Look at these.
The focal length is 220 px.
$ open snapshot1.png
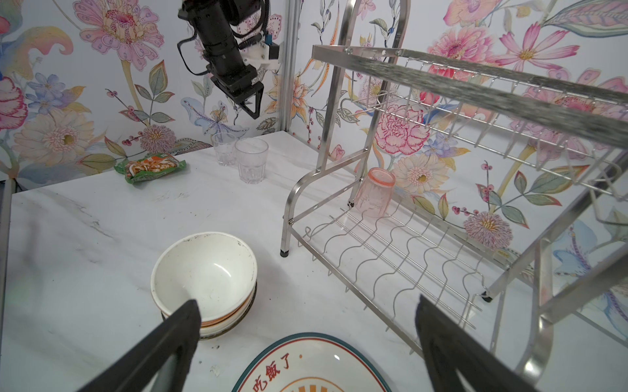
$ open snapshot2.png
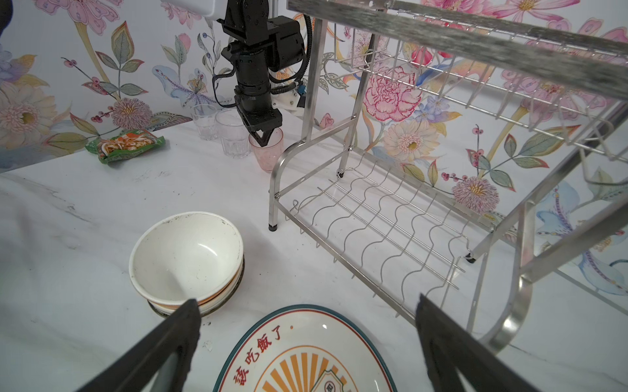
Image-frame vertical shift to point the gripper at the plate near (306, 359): down
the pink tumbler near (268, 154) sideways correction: 80 mm to the left
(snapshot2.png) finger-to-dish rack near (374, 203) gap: 437 mm
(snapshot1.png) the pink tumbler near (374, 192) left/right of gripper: right
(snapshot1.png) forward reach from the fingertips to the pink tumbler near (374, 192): 326 mm
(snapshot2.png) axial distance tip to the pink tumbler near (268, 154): 425 mm
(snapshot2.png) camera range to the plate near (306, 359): 270 mm
